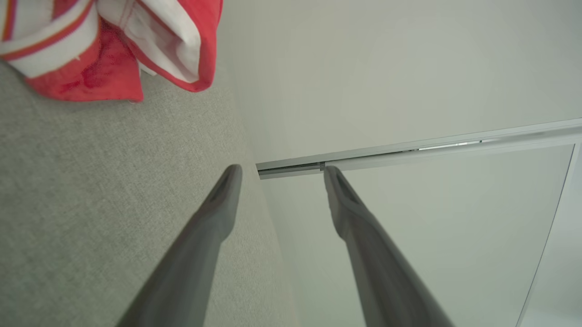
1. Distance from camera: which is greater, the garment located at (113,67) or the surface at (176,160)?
the surface at (176,160)
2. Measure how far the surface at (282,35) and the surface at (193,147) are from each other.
approximately 0.496m
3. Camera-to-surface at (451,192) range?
approximately 0.726m
